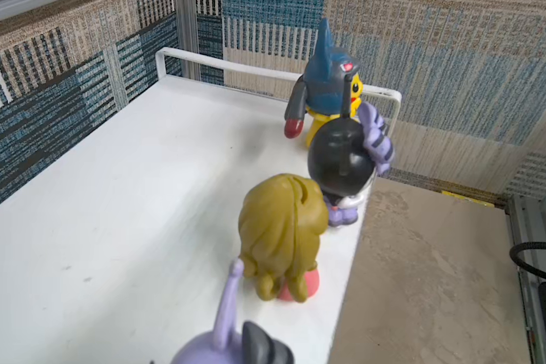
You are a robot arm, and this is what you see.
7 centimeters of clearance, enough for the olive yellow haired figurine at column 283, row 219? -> Yes.
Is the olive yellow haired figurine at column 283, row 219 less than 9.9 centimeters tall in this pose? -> Yes.
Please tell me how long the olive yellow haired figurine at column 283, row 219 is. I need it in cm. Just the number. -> 4.9
